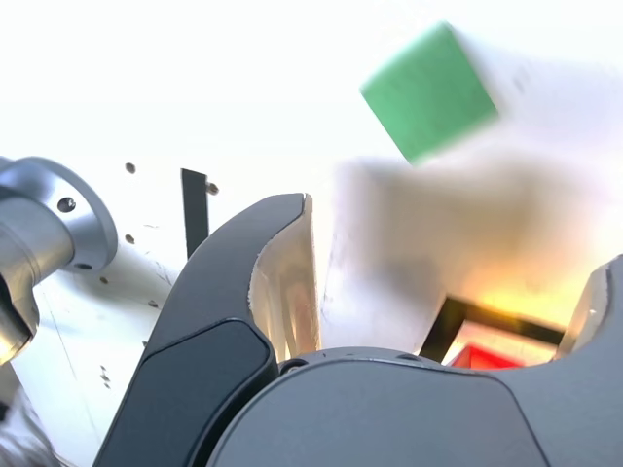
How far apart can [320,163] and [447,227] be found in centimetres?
8.4

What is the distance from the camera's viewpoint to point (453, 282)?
0.243 m

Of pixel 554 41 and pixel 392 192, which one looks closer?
pixel 554 41

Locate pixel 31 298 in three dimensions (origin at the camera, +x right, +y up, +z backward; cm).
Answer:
(-20.1, -4.7, -27.3)

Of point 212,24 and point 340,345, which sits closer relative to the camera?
point 212,24

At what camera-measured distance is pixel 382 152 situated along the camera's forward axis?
212mm

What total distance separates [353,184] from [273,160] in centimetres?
5.2

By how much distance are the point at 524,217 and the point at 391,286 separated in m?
0.092

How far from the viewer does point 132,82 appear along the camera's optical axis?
0.233 meters

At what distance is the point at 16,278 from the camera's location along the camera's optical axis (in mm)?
255

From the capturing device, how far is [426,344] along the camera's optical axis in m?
0.277

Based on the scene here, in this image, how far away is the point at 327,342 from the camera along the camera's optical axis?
12.04 inches

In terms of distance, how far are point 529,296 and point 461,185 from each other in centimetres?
8.6

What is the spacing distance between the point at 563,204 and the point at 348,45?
14.0cm

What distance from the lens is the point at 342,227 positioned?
9.64 inches

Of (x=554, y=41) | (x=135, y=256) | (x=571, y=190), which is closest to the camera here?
(x=554, y=41)

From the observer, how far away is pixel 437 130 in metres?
0.191

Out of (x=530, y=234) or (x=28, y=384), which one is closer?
(x=530, y=234)

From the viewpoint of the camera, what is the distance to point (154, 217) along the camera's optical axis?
28.8 centimetres

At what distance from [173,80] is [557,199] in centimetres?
22.6

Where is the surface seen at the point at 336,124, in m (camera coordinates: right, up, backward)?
(0.015, 0.061, -0.211)

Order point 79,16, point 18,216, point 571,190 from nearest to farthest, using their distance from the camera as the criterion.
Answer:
point 571,190 < point 79,16 < point 18,216

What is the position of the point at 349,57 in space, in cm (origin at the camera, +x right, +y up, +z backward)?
(2.1, 8.9, -19.1)
